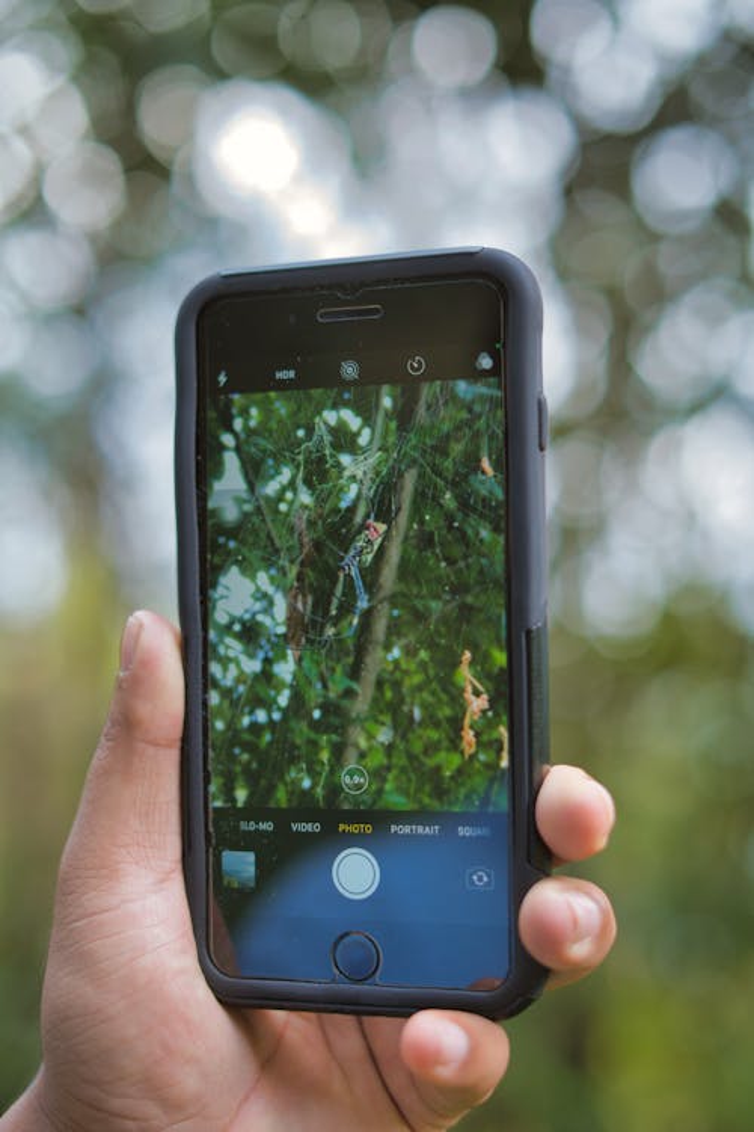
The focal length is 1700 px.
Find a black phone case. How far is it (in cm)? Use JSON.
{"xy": [519, 616], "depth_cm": 35.0}
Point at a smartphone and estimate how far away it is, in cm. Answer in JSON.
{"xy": [364, 630], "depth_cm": 36.2}
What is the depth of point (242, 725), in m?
0.369
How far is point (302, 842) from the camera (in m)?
0.364
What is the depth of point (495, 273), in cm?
35.6
